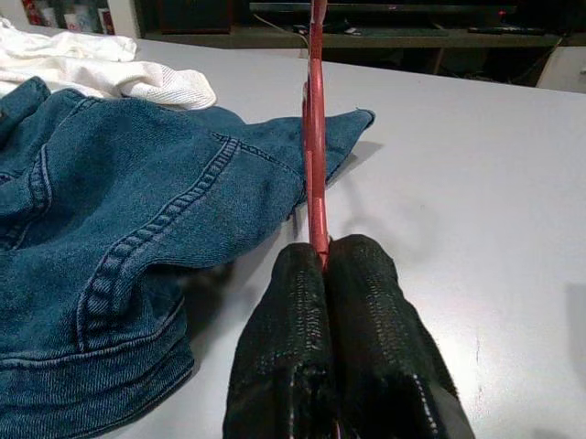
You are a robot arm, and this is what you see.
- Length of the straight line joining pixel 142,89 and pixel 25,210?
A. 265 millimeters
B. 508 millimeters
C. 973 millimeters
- A
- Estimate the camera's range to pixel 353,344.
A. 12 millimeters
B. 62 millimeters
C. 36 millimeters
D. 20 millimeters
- B
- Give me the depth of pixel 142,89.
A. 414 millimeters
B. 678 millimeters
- A
